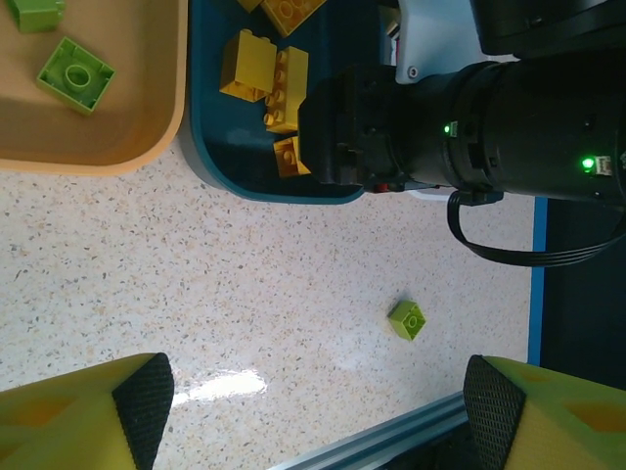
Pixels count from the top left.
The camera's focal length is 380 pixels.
For someone being photographed and looking back at this camera, is the orange tray @ (138, 36) on their left or right? right
Suppose the image is cut in two down the middle and only the left piece is saved. Is the green brick @ (26, 17) in the saved piece? yes
